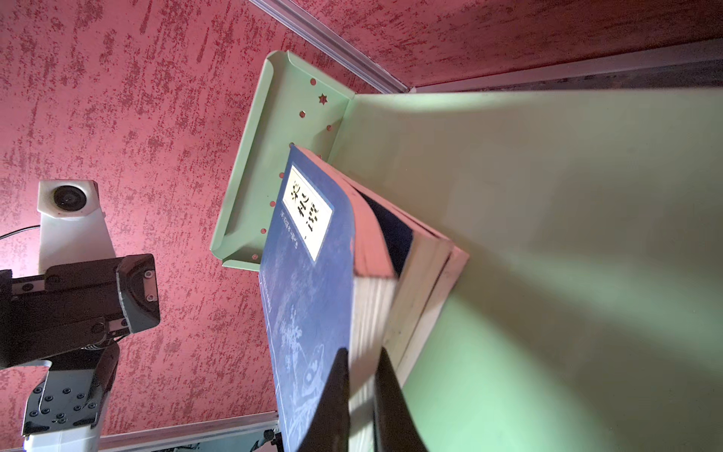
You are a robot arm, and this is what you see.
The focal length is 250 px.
Q: left or right: the label located at (x=310, y=211) position relative to gripper in the image?
A: left
Q: Which is true of the close book located at (x=360, y=272) compared with the label located at (x=310, y=211): it is farther from the camera, or it is closer to the camera?
A: closer
